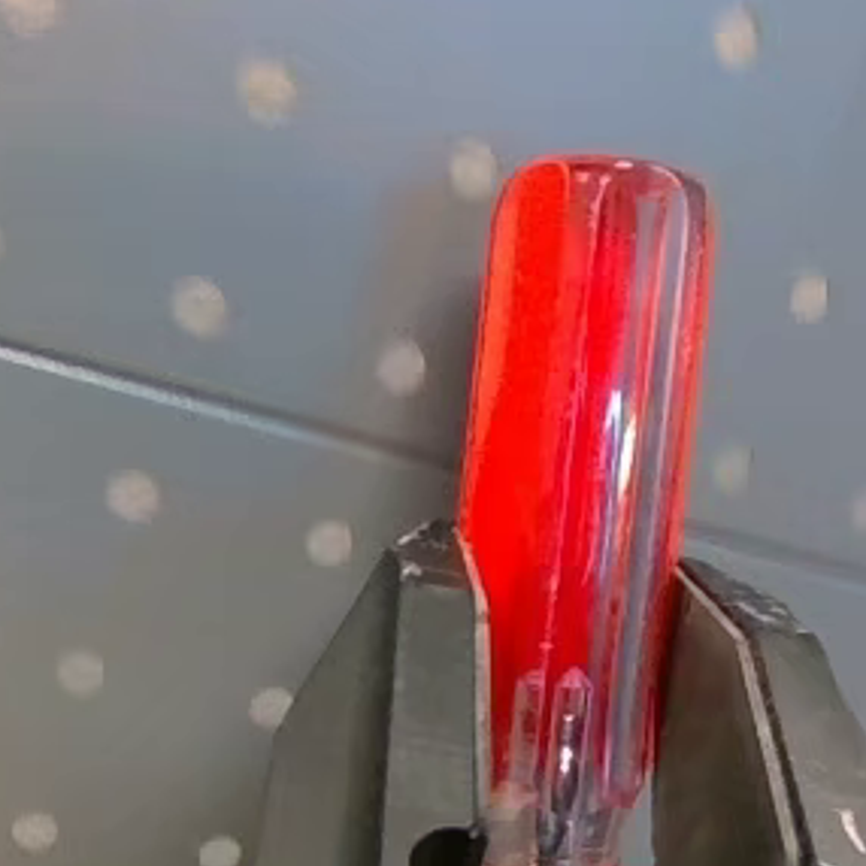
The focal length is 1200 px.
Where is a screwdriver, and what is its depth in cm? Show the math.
Position in the image: (579, 458)
Endpoints: (459, 530), (676, 556)
Span in pixels = √((676 - 459)² + (556 - 530)²) = 219 px
Actual span ≈ 2.1 cm
Depth = focal length × actual span / span in pixels = 1200 × 2.1 / 219 = 11.5 cm
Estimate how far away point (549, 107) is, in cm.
13.1
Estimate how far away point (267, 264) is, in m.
0.129
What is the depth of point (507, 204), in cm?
11.7
